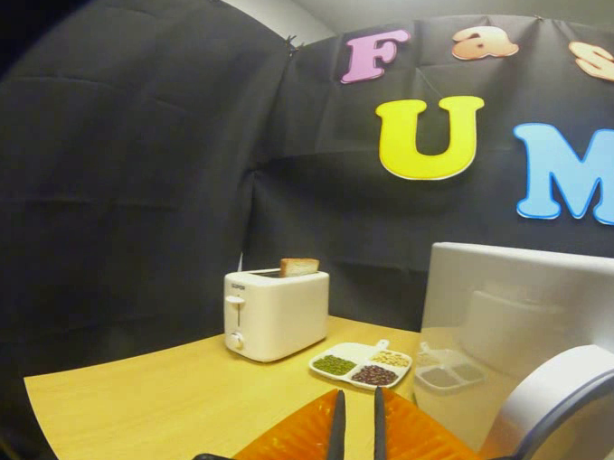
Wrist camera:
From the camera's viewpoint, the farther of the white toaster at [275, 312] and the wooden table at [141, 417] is the white toaster.
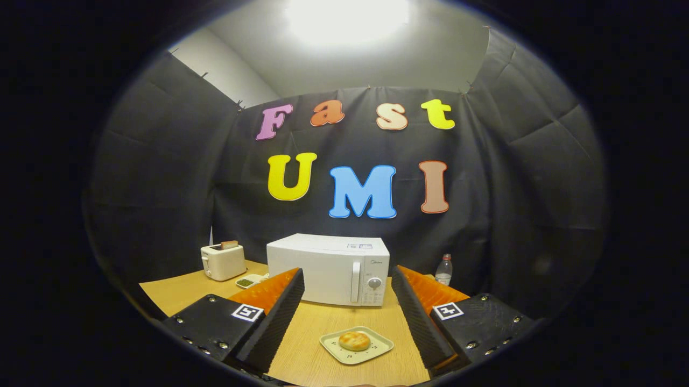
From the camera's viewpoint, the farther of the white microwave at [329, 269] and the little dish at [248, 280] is the little dish.
